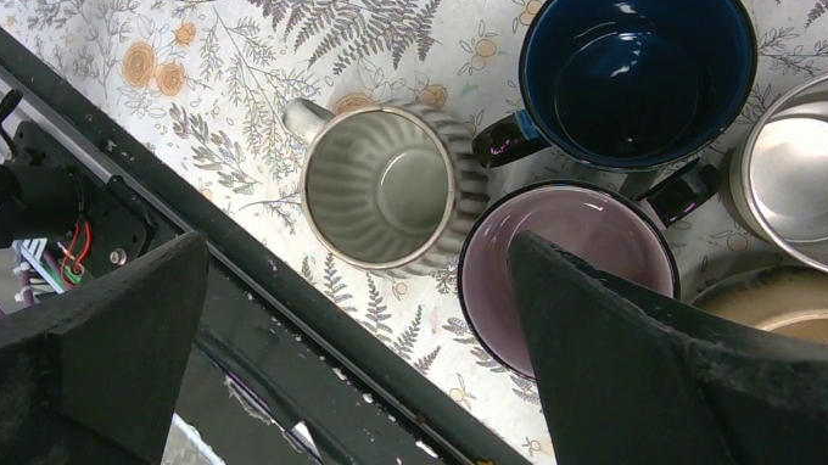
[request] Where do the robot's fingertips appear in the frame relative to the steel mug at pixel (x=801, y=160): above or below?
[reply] In the frame, the robot's fingertips are below the steel mug at pixel (x=801, y=160).
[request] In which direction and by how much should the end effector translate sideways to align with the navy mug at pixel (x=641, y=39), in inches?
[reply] Approximately 6.0in right.
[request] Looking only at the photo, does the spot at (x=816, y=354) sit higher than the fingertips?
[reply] No.
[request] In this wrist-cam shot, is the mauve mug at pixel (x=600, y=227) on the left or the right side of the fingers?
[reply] Right, judging by the image.
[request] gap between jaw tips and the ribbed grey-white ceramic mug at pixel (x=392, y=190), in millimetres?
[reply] My estimate: 198mm.
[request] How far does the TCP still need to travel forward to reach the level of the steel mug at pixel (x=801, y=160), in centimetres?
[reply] It's 9.2cm.
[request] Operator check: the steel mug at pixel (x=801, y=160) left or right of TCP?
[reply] right
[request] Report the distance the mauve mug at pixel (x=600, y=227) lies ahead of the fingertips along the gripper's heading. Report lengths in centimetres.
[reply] 5.0cm.
